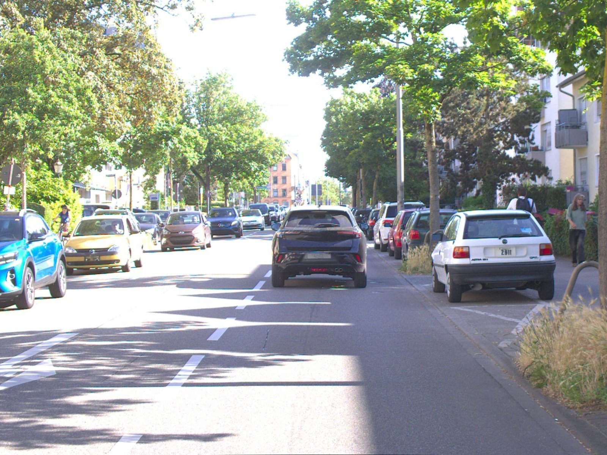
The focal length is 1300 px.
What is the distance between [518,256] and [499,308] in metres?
0.90

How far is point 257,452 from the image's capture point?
799 centimetres

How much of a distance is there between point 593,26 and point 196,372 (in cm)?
591

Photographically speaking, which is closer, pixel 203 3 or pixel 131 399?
pixel 131 399

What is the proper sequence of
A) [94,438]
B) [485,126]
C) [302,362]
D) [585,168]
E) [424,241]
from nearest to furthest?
[94,438] → [302,362] → [424,241] → [485,126] → [585,168]

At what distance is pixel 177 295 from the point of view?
70.2 feet

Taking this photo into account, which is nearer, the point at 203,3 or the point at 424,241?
the point at 424,241

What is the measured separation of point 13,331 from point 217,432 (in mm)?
7691

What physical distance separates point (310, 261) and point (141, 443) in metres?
14.9

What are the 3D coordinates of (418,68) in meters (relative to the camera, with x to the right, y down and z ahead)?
(2.32, -3.19, 26.13)

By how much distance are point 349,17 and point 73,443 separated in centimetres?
2001

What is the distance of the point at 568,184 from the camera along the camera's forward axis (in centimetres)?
6892

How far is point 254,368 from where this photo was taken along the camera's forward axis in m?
12.1

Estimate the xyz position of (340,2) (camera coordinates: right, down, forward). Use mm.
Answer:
(845, -5038, 29241)

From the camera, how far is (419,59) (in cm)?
2662

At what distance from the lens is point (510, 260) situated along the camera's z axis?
19335 millimetres

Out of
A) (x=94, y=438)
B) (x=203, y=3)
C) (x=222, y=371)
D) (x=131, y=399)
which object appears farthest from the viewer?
(x=203, y=3)

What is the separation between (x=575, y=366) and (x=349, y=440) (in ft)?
9.18

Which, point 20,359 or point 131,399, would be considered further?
point 20,359

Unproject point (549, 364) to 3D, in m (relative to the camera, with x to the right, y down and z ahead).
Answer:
(2.14, 1.18, 11.30)

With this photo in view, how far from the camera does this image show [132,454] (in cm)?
791

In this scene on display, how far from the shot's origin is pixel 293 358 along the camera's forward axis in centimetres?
1290

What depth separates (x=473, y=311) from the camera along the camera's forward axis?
18464mm
